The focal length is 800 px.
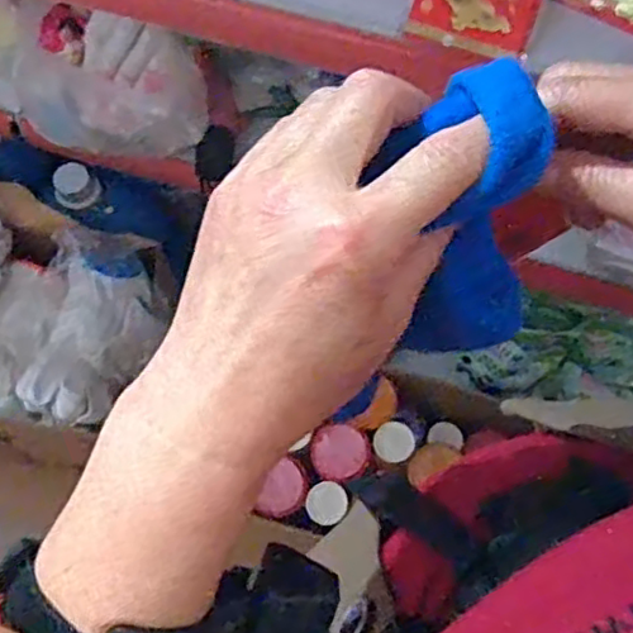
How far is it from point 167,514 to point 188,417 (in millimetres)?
30

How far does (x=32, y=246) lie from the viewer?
38.26 inches

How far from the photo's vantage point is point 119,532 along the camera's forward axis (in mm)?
256

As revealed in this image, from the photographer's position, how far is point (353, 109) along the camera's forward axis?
0.249 meters

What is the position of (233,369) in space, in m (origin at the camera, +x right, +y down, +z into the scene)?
(-0.025, 0.016, 0.251)

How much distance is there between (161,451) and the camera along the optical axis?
10.11 inches

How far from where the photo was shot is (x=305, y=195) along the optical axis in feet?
0.790

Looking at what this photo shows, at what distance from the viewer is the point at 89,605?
0.259 meters

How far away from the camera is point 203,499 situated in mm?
256

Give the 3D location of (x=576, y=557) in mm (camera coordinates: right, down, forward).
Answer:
(102, 93, 313)

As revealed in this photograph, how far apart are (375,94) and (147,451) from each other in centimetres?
13.5

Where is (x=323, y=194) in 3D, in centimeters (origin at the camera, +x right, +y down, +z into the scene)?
(0.2, -3.8, 24.1)

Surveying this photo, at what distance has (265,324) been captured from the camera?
0.807 feet

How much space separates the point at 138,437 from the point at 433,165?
0.128 metres

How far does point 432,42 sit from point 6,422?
61.4 centimetres

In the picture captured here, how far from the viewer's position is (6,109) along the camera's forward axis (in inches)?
38.10
